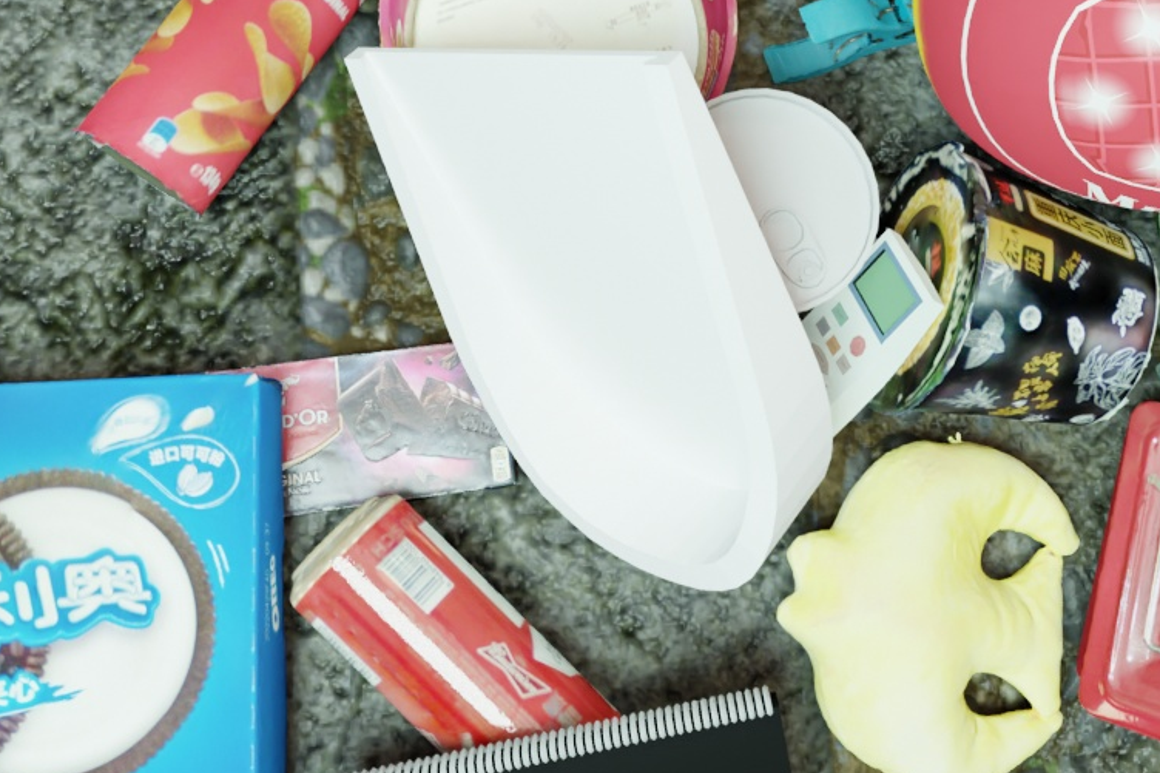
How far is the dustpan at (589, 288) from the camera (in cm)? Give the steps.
Endpoints: (503, 52), (739, 588)
Actual size ≈ 25.0 cm
Apparent size = √((739 − 503)² + (588 − 52)²) = 586 px
Focal length ≈ 1420 px
Distance = focal length × actual size / apparent size = 1420 × 25.0 / 586 = 60.6 cm
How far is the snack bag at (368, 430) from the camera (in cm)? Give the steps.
Endpoints: (284, 486), (509, 453)
Actual size ≈ 11.0 cm
Apparent size = √((509 − 284)² + (486 − 453)²) = 227 px
Distance = focal length × actual size / apparent size = 1420 × 11.0 / 227 = 68.8 cm
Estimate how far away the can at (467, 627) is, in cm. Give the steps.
Endpoints: (350, 512), (565, 727)
Actual size ≈ 13.9 cm
Apparent size = √((565 − 350)² + (727 − 512)²) = 304 px
Distance = focal length × actual size / apparent size = 1420 × 13.9 / 304 = 64.9 cm
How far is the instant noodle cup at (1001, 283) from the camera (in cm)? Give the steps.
Endpoints: (917, 159), (1118, 410)
Actual size ≈ 16.0 cm
Apparent size = √((1118 − 917)² + (410 − 159)²) = 322 px
Distance = focal length × actual size / apparent size = 1420 × 16.0 / 322 = 70.6 cm
